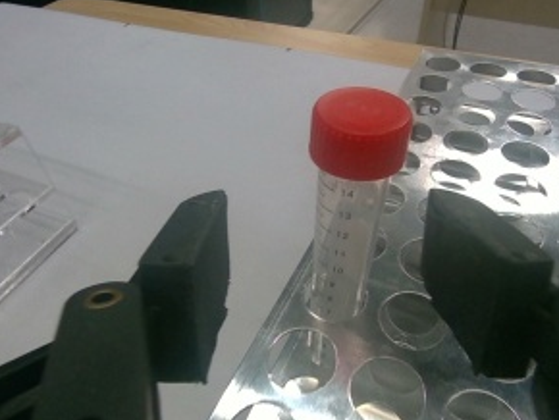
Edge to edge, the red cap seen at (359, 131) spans 20 millimetres.
